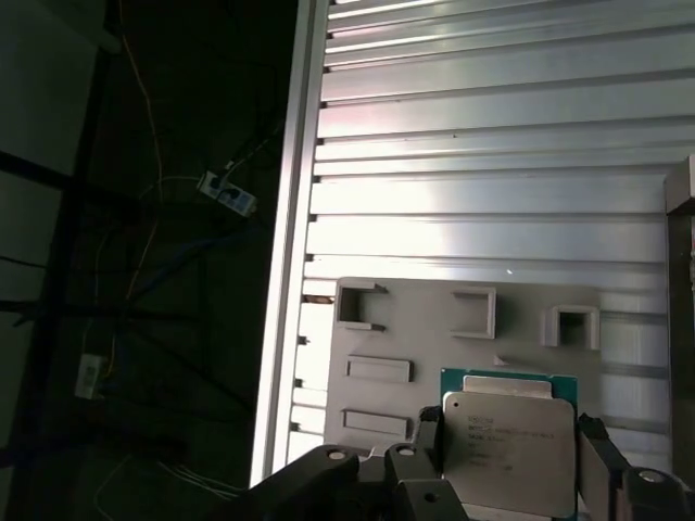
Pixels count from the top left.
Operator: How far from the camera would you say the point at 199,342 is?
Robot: 137.3 cm.
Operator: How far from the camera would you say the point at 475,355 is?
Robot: 34.9 cm.
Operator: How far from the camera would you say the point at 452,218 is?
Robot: 37.6 cm.
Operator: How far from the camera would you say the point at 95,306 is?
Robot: 106.4 cm.
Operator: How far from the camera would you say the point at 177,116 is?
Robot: 155.4 cm.
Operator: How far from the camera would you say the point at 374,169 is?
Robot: 40.8 cm.
